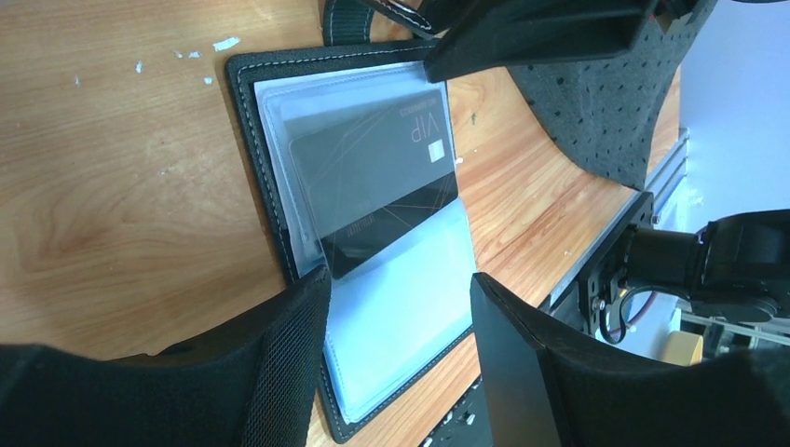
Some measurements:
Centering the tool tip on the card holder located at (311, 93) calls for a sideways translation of 3cm to the left.
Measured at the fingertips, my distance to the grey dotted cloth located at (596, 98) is 25cm.
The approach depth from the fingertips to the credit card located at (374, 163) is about 4cm.
